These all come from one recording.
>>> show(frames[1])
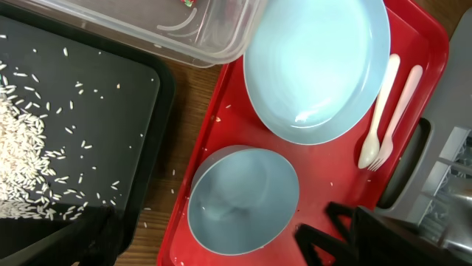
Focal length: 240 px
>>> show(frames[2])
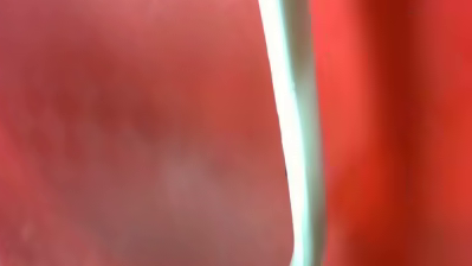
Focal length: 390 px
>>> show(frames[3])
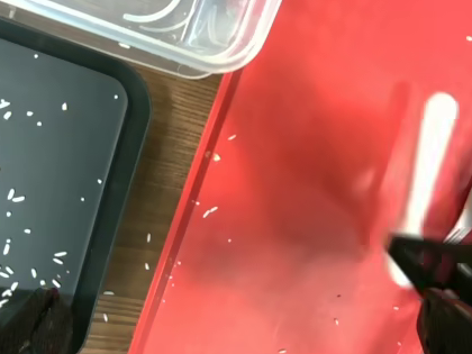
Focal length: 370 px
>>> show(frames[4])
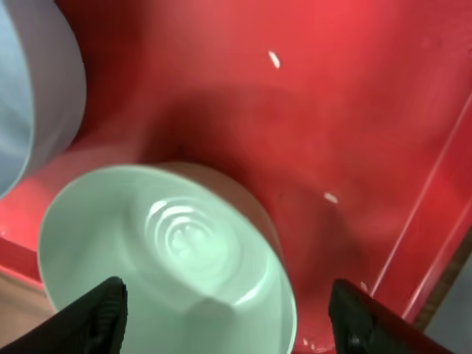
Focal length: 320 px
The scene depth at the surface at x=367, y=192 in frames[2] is 4.0 inches.
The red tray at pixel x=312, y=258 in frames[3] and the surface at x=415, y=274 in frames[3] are 3.1 inches apart.
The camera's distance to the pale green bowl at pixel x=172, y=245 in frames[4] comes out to 6.9 inches.
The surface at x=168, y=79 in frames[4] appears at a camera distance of 6.0 inches.
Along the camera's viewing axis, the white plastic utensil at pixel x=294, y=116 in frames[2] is 3.5 inches out.
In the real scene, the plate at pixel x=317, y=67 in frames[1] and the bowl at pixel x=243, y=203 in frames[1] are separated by 7.2 inches, point to point.
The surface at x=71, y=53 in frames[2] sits 5.4 inches from the camera.
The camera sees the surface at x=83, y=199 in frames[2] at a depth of 6.2 inches.
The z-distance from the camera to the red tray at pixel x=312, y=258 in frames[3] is 12.0 inches.
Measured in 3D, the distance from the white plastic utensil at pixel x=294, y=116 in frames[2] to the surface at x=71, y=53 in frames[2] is 3.4 inches.
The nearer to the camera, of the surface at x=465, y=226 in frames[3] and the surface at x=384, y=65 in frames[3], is the surface at x=384, y=65 in frames[3].
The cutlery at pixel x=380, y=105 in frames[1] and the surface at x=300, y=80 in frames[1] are 5.2 inches apart.
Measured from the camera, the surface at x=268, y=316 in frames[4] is 5.8 inches away.
